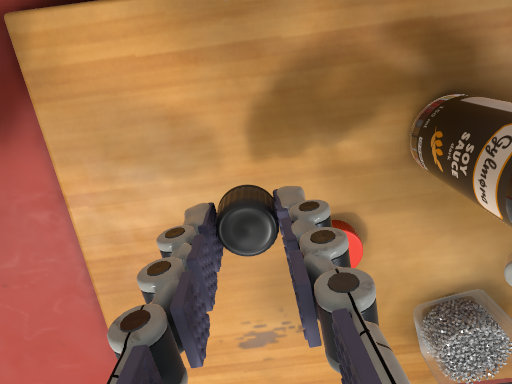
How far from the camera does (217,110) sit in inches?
8.07

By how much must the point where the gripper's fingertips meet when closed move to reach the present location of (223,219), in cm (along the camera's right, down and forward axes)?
(-1.0, -0.7, 0.1)

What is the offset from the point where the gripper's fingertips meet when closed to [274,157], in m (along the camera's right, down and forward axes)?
(0.014, -0.039, 0.067)

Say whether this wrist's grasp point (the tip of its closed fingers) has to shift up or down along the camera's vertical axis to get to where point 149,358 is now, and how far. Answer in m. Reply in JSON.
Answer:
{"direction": "down", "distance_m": 0.020}

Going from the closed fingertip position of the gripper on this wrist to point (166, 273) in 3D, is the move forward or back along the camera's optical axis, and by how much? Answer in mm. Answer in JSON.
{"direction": "back", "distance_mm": 36}

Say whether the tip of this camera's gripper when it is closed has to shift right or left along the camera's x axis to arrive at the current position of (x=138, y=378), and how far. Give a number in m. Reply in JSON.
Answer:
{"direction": "left", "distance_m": 0.022}

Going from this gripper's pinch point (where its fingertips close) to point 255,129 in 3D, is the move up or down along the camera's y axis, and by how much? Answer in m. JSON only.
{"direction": "up", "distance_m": 0.054}

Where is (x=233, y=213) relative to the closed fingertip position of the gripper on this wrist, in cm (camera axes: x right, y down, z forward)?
(-0.6, -1.0, 0.0)

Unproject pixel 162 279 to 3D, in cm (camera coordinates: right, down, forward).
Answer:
(-2.8, 2.6, 11.0)

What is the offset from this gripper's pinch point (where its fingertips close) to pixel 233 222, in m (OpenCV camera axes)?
(-0.006, -0.006, 0.002)

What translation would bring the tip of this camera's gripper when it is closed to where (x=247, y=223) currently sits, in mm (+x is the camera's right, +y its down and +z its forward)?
(0, -6, 2)

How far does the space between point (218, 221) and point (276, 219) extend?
24 millimetres

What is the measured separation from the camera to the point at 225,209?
14.9 centimetres

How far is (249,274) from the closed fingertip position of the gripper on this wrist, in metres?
0.102

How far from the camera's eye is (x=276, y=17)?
18.9 centimetres

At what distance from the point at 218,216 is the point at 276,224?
0.024 metres

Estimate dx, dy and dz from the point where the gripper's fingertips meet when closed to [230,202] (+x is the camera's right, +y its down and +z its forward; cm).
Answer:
(-0.7, -1.4, 0.1)

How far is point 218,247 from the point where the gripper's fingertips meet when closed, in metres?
0.014

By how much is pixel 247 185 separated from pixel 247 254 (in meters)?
0.030

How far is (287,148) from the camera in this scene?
214 mm
